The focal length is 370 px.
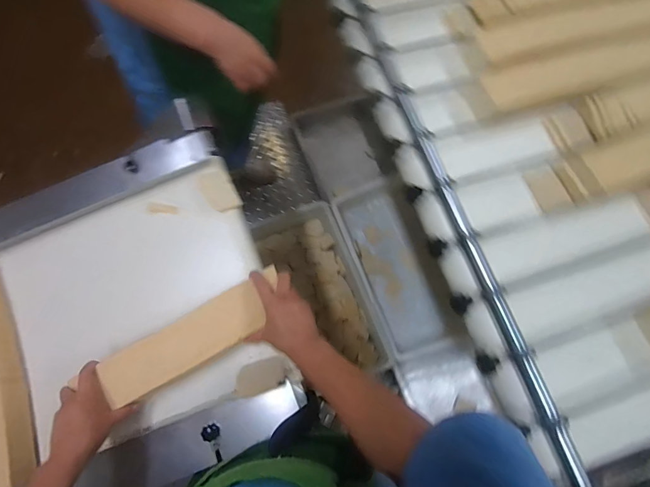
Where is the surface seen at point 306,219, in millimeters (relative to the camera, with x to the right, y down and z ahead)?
(-80, -96, 1480)

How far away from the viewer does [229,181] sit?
655 mm

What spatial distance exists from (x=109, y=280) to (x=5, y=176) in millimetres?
1607

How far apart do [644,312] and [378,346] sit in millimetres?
862

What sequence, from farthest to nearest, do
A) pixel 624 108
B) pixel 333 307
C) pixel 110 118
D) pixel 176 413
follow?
pixel 110 118
pixel 333 307
pixel 624 108
pixel 176 413

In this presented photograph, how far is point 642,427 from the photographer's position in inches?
24.43

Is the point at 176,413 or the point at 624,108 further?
the point at 624,108

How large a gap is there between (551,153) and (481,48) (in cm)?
23.0

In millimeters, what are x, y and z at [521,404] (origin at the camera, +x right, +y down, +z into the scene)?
(277, 231, 564)

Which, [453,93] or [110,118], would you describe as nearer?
[453,93]

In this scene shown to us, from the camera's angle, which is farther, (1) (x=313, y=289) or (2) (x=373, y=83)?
(1) (x=313, y=289)

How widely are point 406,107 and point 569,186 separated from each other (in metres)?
0.307

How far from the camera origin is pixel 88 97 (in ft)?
6.011

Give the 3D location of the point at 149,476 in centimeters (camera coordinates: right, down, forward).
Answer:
(-25.6, 33.7, 51.4)

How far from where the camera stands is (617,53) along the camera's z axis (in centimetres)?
72.5

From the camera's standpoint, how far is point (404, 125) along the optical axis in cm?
66.8

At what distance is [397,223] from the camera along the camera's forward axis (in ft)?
5.113

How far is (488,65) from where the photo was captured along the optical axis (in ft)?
2.312

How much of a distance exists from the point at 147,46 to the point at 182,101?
0.476ft

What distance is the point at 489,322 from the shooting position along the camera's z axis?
616 millimetres

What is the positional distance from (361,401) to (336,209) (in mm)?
1123

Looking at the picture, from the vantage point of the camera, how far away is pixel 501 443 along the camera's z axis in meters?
0.290

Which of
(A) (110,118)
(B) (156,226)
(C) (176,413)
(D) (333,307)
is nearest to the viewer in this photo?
(C) (176,413)
